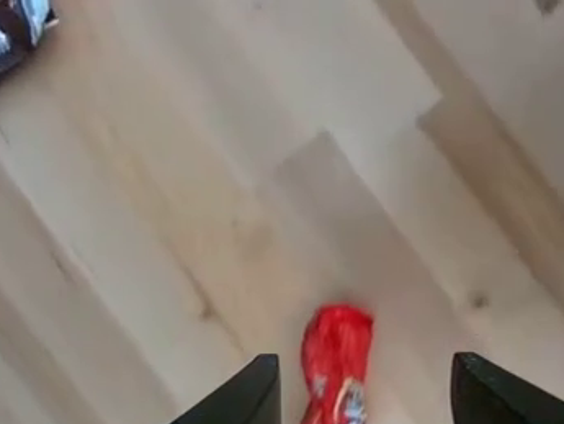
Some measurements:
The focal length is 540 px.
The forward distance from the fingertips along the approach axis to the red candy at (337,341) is 10.1 centimeters.
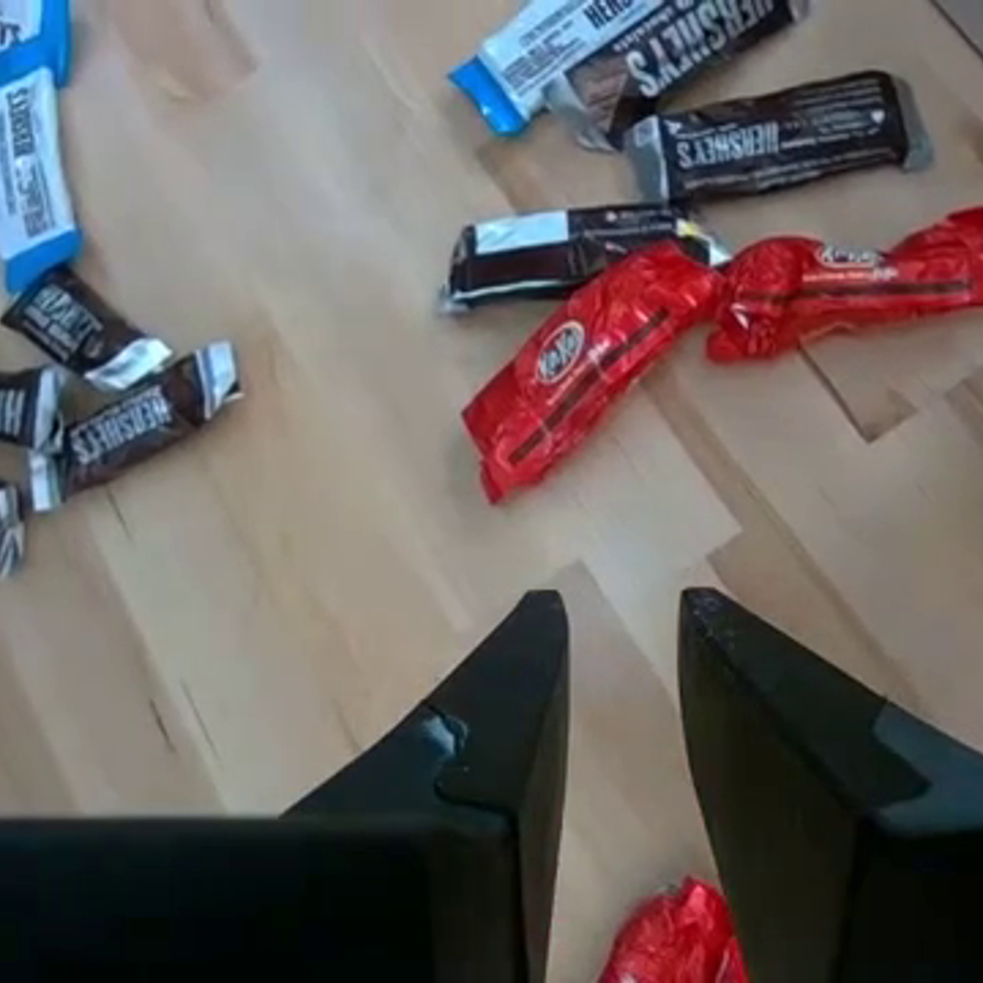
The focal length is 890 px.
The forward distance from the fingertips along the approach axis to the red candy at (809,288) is 15.1 centimeters.
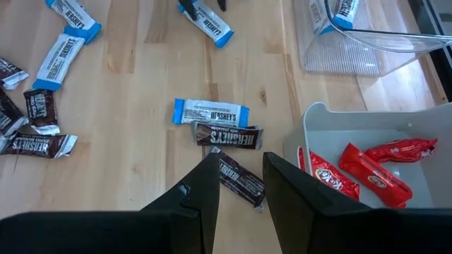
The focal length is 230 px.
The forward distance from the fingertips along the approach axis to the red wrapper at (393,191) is 11.8 centimeters.
